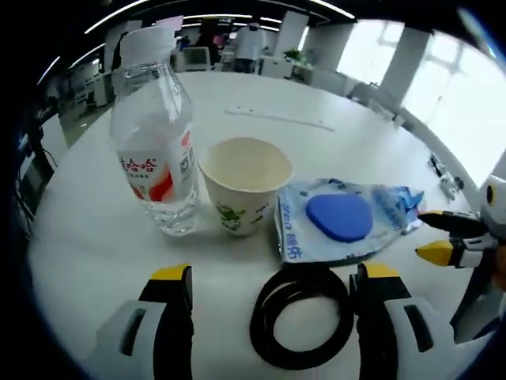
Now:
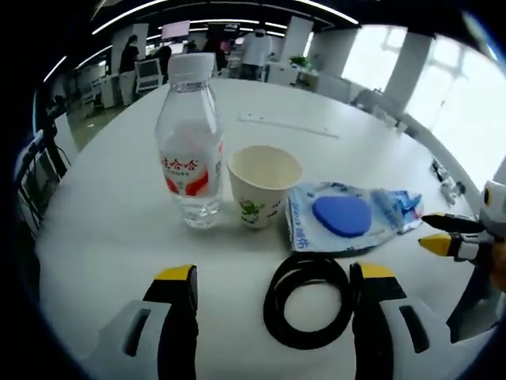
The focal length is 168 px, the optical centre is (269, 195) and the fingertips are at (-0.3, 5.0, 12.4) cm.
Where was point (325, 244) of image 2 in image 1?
[321, 252]
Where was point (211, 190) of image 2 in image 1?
[178, 194]
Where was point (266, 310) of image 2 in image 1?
[253, 330]
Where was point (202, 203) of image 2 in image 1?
[172, 210]
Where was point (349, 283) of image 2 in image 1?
[349, 295]
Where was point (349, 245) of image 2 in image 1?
[349, 253]
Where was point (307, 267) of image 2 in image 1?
[299, 280]
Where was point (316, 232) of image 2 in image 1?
[310, 238]
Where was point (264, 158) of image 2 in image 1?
[248, 153]
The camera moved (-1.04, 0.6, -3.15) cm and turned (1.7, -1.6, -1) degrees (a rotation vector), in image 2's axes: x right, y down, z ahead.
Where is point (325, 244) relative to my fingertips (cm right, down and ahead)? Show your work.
Same point in image 1: (321, 252)
Lens distortion: too large to triangulate
Depth ≈ 19.7 cm
Right of the camera ≈ 7.1 cm
Down from the camera ≈ 6.1 cm
Offset = (right, down, depth) - fingertips = (7.1, 6.1, 19.7) - (-0.3, 5.0, 12.4) = (7.4, 1.1, 7.3) cm
Is that point where the fingertips would close? no
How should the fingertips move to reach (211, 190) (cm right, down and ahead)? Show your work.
Same point in image 1: (178, 194)
Lens distortion: too large to triangulate
Depth ≈ 14.5 cm
Right of the camera ≈ -5.2 cm
Down from the camera ≈ -0.4 cm
Offset = (right, down, depth) - fingertips = (-5.2, -0.4, 14.5) - (-0.3, 5.0, 12.4) = (-4.9, -5.4, 2.1) cm
Is that point where the fingertips would close? no
